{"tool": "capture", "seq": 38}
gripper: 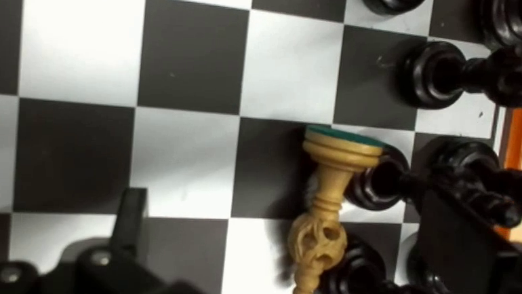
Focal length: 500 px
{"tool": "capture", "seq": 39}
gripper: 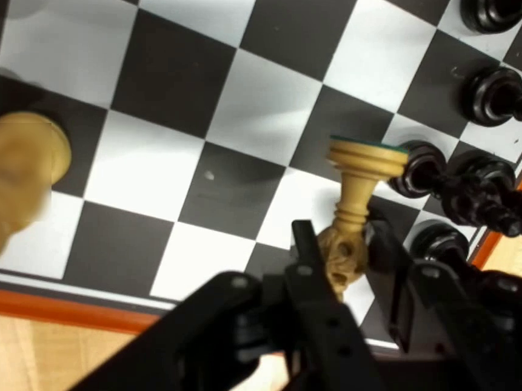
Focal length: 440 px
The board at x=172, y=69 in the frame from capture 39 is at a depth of 17 centimeters.
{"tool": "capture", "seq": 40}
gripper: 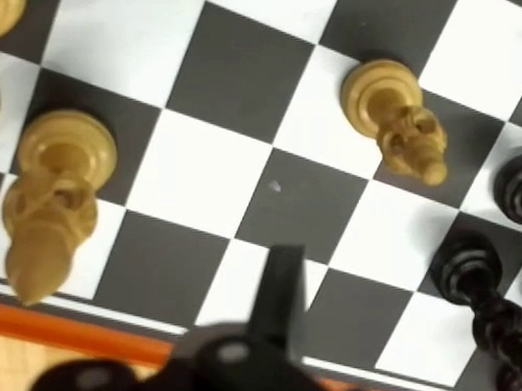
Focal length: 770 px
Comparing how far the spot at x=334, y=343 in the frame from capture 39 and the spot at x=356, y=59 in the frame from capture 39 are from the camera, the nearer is the spot at x=334, y=343 in the frame from capture 39.
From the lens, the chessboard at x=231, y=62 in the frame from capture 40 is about 26 centimeters away.
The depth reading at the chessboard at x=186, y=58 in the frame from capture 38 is 18 centimeters.
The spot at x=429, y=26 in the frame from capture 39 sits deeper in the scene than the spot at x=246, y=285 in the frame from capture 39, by 8 centimeters.
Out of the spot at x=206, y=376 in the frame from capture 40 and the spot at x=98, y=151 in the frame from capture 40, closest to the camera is the spot at x=206, y=376 in the frame from capture 40.
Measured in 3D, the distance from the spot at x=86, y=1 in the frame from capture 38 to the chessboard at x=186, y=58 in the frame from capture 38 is 4 centimeters.
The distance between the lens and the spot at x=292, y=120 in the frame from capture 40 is 27 centimeters.
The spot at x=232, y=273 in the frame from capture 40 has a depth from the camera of 30 centimeters.
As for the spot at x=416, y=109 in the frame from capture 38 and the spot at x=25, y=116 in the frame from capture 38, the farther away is the spot at x=416, y=109 in the frame from capture 38.
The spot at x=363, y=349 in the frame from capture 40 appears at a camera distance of 32 centimeters.
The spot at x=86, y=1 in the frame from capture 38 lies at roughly 16 centimeters from the camera.
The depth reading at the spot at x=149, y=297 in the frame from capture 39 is 21 centimeters.
